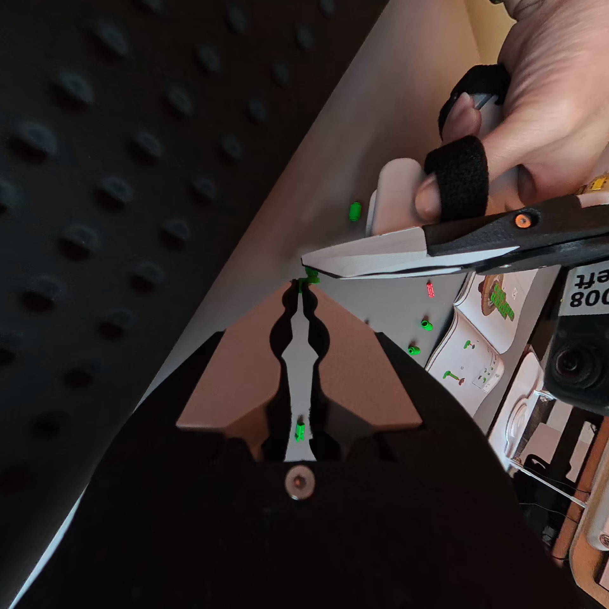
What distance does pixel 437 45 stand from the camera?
195 mm

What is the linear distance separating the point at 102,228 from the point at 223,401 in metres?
0.079

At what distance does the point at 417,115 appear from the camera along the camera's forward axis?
7.77 inches

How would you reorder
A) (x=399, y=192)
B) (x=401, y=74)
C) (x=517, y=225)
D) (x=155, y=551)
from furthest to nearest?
(x=401, y=74), (x=399, y=192), (x=517, y=225), (x=155, y=551)

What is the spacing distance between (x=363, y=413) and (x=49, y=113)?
13.4 centimetres

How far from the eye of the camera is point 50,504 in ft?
0.339

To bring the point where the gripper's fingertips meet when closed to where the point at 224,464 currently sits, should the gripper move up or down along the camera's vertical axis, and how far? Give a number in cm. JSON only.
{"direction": "down", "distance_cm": 4.6}

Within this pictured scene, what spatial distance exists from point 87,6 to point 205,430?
13.7 cm

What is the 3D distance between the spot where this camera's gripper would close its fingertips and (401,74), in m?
0.169

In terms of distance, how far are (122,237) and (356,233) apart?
0.144m

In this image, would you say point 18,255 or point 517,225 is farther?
point 517,225

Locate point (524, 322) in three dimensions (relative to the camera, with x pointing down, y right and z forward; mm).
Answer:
(28, 350, 407)

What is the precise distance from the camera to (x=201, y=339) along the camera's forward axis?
143mm

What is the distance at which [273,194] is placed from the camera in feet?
0.489

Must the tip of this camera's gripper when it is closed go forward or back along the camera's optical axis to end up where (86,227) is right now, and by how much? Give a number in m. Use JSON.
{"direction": "back", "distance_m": 0.061}

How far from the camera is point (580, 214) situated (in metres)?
0.101

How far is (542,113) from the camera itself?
106 mm

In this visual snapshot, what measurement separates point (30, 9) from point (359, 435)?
6.13 inches

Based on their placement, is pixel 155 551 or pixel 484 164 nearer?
pixel 155 551

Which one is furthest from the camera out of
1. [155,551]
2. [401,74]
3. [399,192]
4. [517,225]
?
[401,74]

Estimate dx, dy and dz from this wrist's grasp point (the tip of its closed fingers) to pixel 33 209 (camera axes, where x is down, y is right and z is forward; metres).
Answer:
(-0.018, -0.088, -0.069)

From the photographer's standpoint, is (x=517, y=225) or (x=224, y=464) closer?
(x=224, y=464)

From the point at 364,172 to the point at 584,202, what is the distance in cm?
11.7

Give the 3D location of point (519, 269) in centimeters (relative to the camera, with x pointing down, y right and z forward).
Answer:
(-2.2, 13.6, 16.2)

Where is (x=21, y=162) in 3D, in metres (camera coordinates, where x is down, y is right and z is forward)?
(-0.045, -0.090, 0.081)

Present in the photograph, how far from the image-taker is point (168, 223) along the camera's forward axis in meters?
0.105

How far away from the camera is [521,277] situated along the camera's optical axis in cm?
36.6
